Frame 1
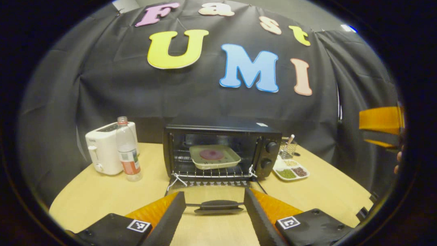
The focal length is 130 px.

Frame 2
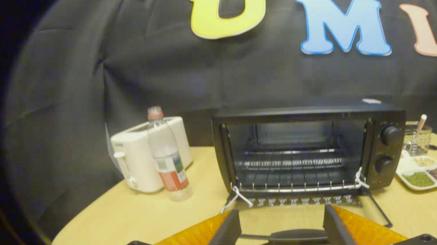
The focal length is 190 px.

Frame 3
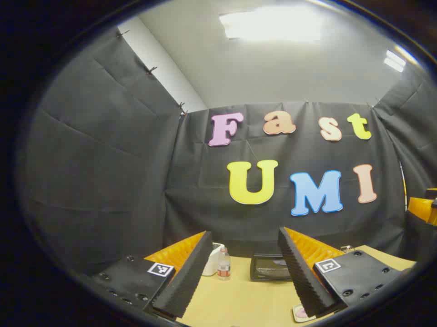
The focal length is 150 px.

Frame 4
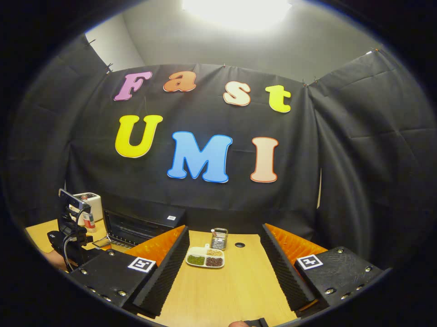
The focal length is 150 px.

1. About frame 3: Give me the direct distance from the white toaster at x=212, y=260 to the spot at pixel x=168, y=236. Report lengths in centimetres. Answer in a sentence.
I get 56.1cm.
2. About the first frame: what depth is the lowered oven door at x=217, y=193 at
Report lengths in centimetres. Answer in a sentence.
The lowered oven door at x=217, y=193 sits about 33.9cm away.
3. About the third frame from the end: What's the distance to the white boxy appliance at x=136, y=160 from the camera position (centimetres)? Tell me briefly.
Looks like 42.0cm.
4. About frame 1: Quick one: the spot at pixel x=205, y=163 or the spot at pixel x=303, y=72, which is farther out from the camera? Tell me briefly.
The spot at pixel x=303, y=72, by depth.
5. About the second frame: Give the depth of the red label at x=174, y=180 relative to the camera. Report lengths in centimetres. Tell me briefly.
Approximately 39.9cm.
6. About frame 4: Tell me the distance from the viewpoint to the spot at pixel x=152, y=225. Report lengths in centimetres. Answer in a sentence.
It's 45.1cm away.
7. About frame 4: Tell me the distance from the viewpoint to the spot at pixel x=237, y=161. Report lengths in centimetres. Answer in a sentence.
It's 83.1cm away.
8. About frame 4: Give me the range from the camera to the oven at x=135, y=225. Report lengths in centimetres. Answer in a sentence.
The depth is 52.3cm.
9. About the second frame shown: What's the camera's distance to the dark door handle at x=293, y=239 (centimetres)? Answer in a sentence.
That's 20.9cm.
